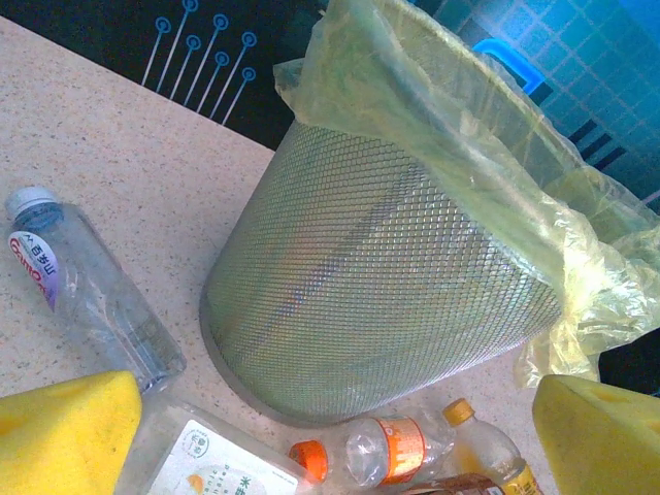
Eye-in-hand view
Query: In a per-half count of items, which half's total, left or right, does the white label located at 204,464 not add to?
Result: right
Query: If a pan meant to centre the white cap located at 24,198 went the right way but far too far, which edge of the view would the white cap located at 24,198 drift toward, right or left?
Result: right
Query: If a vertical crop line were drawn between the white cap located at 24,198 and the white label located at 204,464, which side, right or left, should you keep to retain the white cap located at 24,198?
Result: left
